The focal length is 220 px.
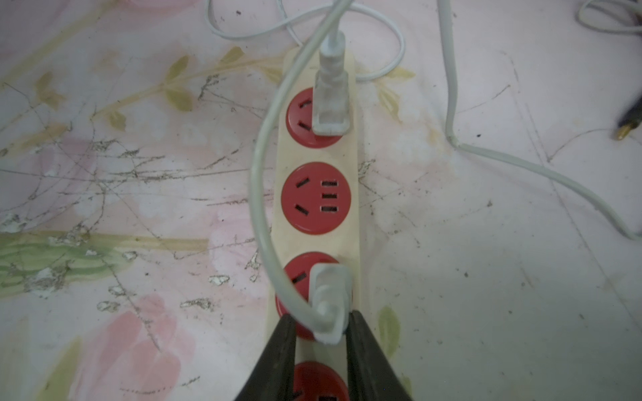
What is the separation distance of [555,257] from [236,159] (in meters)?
0.210

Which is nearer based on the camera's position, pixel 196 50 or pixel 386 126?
pixel 386 126

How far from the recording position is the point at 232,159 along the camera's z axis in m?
0.160

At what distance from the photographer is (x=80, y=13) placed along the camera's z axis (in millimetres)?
203

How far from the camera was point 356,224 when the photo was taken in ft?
0.381

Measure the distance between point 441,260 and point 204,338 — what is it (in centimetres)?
14.9

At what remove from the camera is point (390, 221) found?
0.144 m

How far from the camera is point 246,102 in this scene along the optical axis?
0.171 m

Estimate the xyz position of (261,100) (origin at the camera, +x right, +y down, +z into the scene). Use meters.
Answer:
(-0.042, -0.068, 0.170)

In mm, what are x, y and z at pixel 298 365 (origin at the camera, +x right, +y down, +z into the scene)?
(-9, 71, 101)

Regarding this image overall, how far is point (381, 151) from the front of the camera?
155 millimetres

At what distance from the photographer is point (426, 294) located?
0.132 m

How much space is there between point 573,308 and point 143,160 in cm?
28.6

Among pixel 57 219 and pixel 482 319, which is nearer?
pixel 482 319

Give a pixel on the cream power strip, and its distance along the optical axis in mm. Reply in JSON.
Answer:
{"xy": [319, 155], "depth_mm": 126}

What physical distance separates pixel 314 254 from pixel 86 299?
152mm

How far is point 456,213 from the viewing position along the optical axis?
14.3 centimetres

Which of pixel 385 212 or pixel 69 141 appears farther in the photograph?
pixel 69 141
